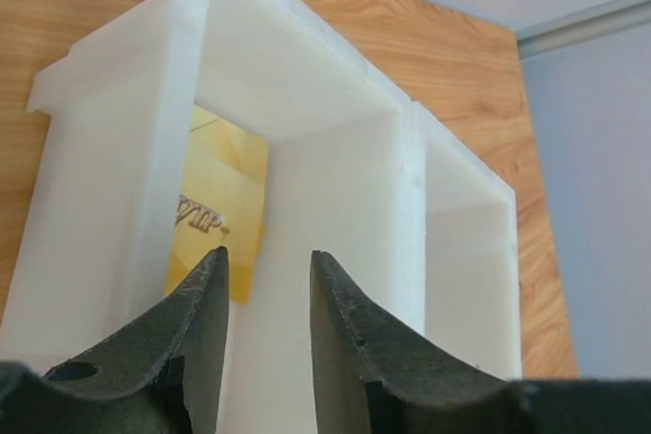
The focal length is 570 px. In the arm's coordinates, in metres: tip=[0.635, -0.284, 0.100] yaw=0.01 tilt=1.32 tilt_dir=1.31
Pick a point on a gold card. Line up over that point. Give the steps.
Gold card: at (220, 211)
Where the gripper would land: (104, 290)
Offset right in the picture ≈ 0.037 m
Offset up in the picture ≈ 0.034 m
Picture right, in the arm's axes = (cos(yaw), sin(yaw)) = (cos(0.01), sin(0.01)) = (1.000, 0.010)
Picture up, in the arm's axes = (-sin(yaw), cos(yaw)) = (-0.010, 1.000)
Move = offset right · picture right + offset up · picture up = 0.037 · (1.000, 0.010) + 0.034 · (-0.010, 1.000) = (0.037, 0.034) m
New position = tip + move = (0.635, -0.284) + (0.037, 0.034) = (0.672, -0.250) m
Length of the move = √(0.037² + 0.034²) = 0.050 m
Lined up before moving (within 0.02 m)? 0.050 ≥ 0.02, so no
